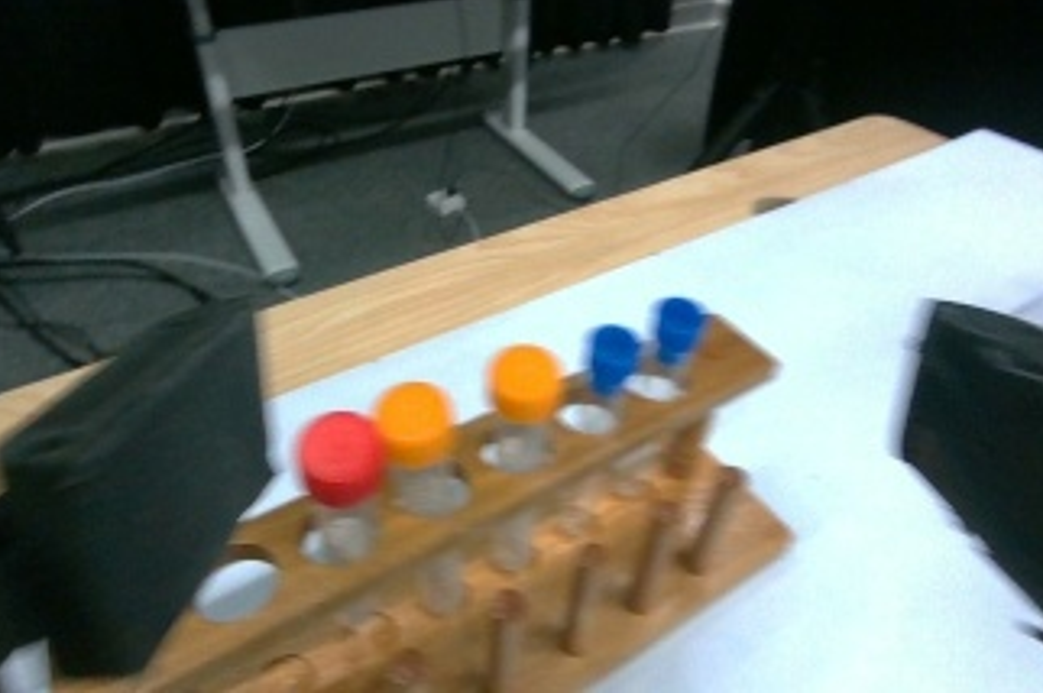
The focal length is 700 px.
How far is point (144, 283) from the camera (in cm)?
141.3
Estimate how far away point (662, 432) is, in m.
0.24
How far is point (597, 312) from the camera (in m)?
0.41
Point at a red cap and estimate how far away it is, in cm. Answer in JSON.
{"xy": [338, 442], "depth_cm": 16.4}
